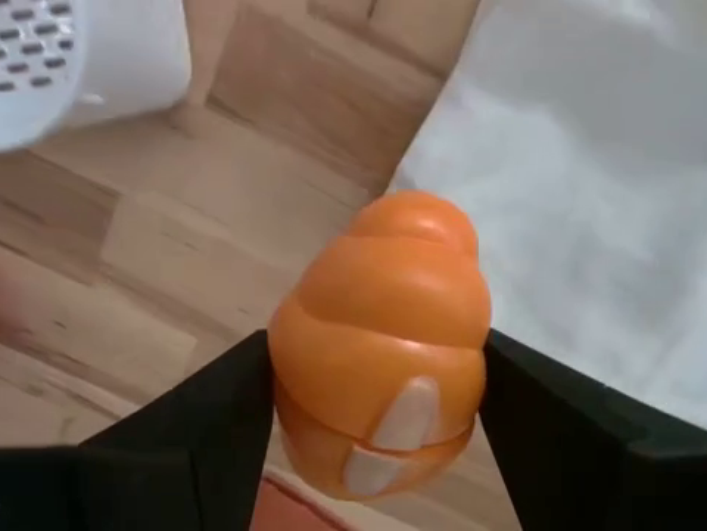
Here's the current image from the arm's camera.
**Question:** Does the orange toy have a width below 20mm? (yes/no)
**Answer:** No

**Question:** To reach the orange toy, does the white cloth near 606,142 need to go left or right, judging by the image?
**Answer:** Left

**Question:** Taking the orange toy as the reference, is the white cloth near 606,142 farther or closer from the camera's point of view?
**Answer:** Farther

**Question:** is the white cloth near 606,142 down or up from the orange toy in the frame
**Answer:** Up

